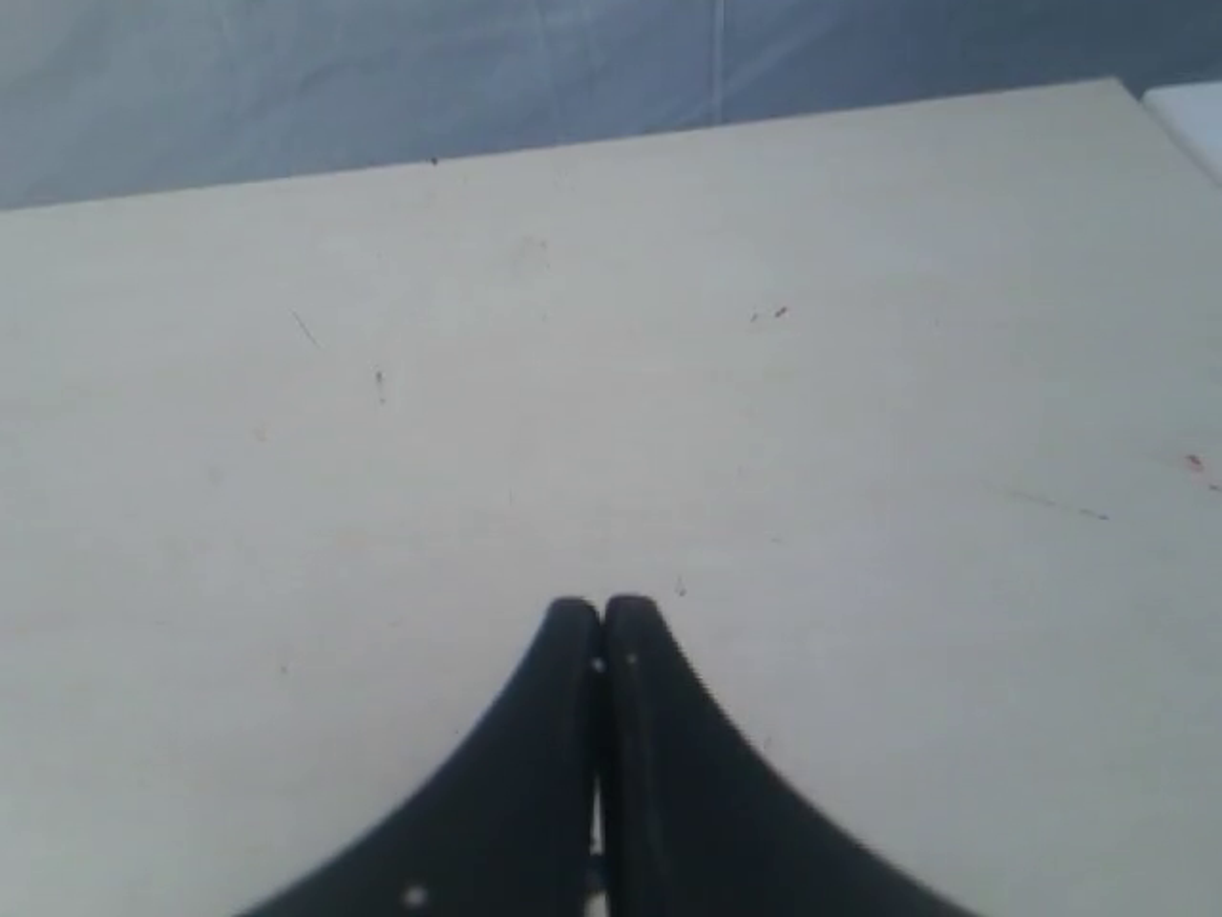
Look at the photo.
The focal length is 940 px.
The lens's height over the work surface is 312 mm.
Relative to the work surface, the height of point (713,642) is 0 mm.
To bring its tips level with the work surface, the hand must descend 202 mm.
